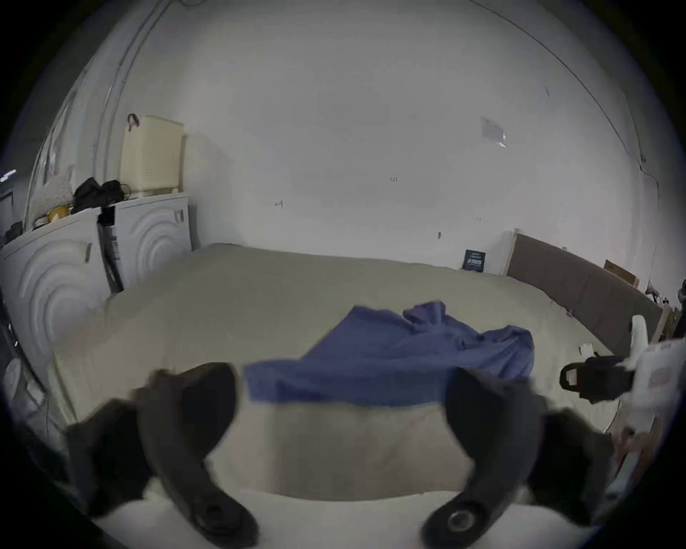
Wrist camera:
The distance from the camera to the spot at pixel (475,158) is 959 millimetres.
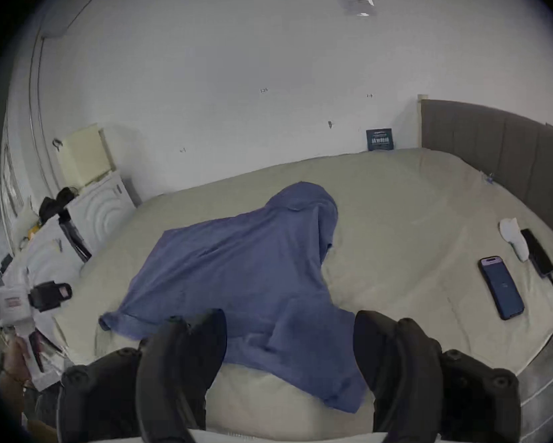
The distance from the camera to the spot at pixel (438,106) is 620 millimetres.
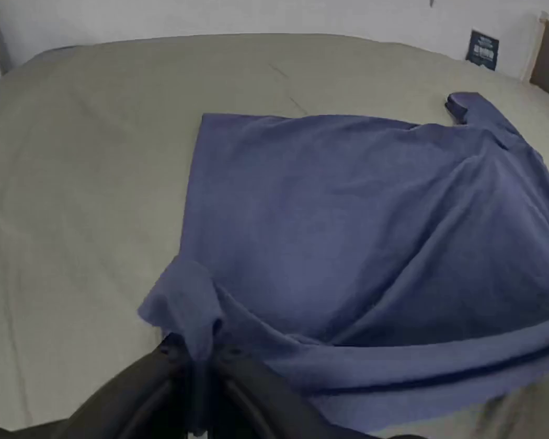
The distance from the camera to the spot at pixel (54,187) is 279 millimetres.
